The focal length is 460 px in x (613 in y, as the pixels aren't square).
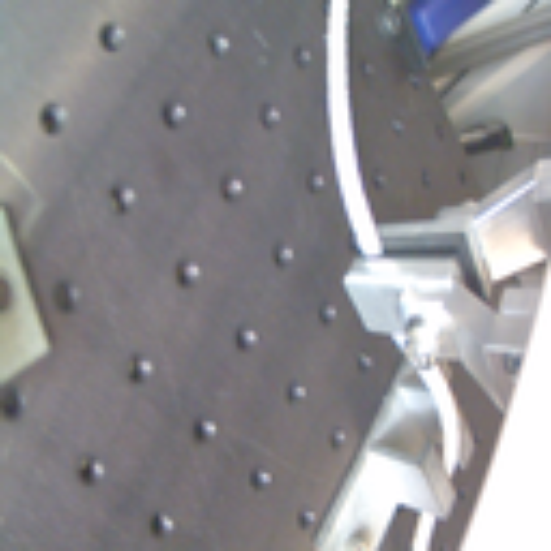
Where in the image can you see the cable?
(350, 135)

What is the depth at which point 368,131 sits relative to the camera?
0.575ft

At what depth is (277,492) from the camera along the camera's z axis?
0.145m

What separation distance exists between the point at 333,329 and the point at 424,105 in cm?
9.7

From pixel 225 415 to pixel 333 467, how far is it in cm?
4.9

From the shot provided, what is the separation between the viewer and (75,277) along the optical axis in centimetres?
10.9

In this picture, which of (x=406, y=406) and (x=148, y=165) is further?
(x=406, y=406)

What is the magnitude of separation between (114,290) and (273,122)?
68mm

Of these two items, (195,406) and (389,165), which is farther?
(389,165)

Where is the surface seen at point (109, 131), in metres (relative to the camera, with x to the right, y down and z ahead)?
(-0.044, -0.030, 0.115)

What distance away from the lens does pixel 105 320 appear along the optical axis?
114mm

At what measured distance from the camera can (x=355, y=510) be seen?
0.532 feet

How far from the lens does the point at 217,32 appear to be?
0.135 metres

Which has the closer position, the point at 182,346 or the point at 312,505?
the point at 182,346

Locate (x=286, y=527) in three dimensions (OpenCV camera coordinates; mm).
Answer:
(5, 63, 147)

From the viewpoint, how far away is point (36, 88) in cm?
10.3

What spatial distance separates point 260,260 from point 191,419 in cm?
4.3

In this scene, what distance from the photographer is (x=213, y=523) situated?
131mm
